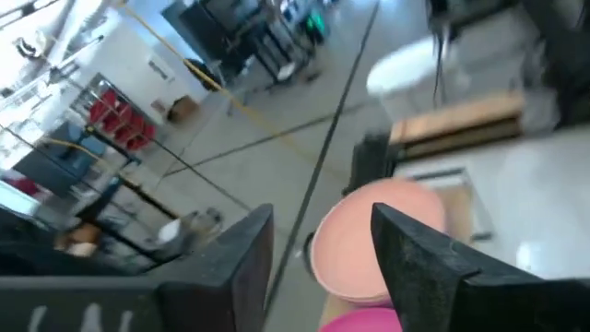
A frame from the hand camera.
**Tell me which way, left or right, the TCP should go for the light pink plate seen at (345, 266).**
right

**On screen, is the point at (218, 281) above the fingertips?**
no

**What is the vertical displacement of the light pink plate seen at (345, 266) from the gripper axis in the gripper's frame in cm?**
down 22.5

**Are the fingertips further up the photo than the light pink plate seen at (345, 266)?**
yes

